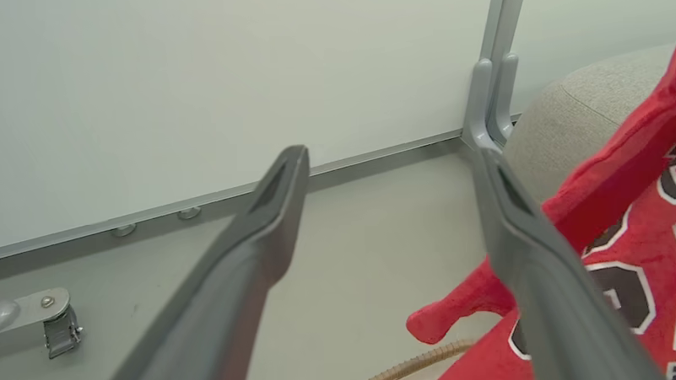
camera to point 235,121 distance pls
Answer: About 65.9 cm from the camera.
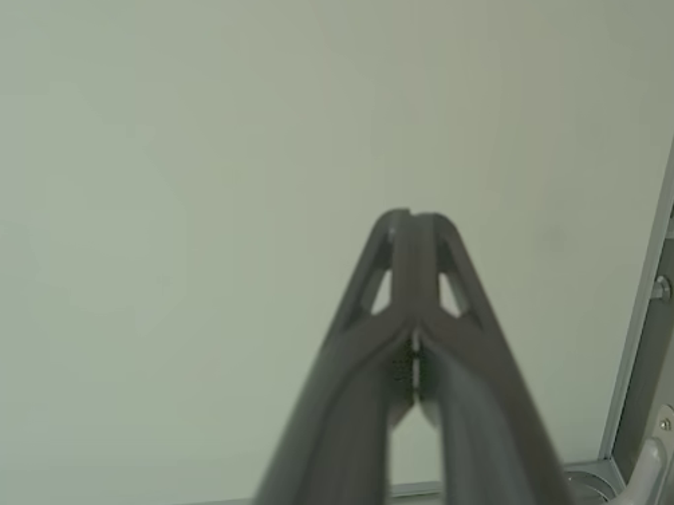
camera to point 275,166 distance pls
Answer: About 73.6 cm from the camera.
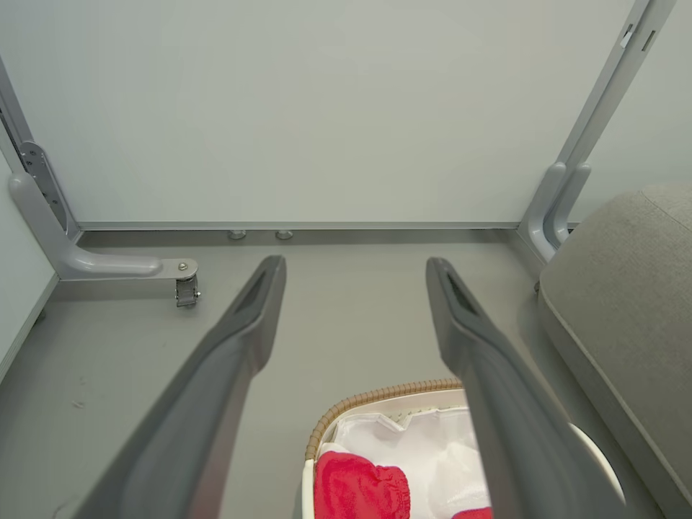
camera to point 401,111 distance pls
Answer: About 63.3 cm from the camera.
